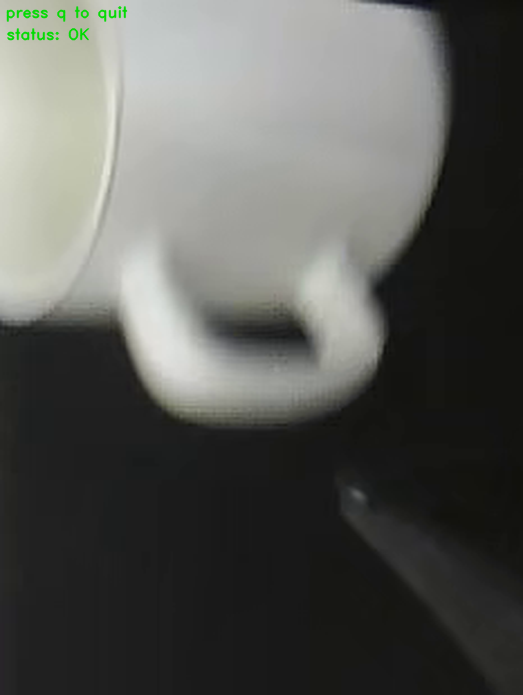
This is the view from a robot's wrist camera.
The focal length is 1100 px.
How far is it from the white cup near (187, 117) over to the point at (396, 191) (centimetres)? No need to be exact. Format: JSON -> {"estimate_cm": 6}
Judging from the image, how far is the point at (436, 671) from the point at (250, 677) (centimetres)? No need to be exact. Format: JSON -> {"estimate_cm": 7}
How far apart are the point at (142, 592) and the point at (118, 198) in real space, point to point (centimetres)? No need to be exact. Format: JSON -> {"estimate_cm": 18}
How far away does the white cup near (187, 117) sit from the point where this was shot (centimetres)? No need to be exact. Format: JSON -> {"estimate_cm": 20}
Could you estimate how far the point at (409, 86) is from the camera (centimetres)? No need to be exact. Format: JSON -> {"estimate_cm": 23}
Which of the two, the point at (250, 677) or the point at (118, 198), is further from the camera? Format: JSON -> {"estimate": "point at (250, 677)"}
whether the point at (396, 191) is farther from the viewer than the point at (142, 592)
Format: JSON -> {"estimate": false}
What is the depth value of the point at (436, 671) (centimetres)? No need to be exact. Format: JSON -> {"estimate_cm": 26}
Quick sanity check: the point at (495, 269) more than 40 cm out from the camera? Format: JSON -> {"estimate": false}
